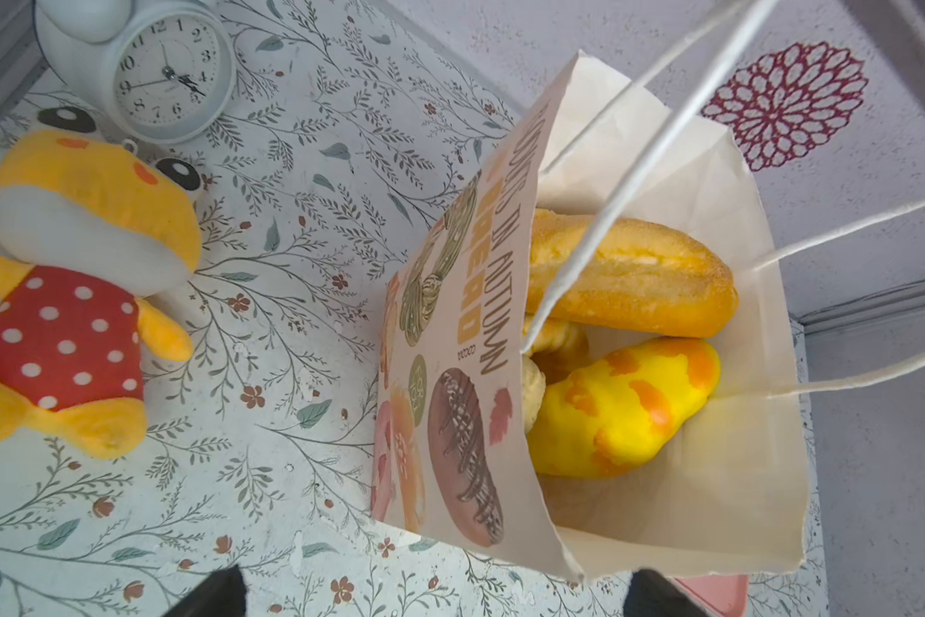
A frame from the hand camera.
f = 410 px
<question>Suppose the image is mirrored so that its left and right trade places. Is the white alarm clock at (140, 49) then on the right or left side?</question>
<answer>right</answer>
<question>Someone meant to say 'the right one' of the yellow plush toy at (91, 215) and the golden-brown loaf at (655, 285), as the camera sees them, but said 'the left one' by mistake. Which did they intend, the yellow plush toy at (91, 215) or the golden-brown loaf at (655, 285)?</question>
<answer>the golden-brown loaf</answer>
<question>If the yellow plush toy at (91, 215) were pushed straight away from the golden-brown loaf at (655, 285), which way would it move from the camera's view, left or right?</question>
<answer>left</answer>
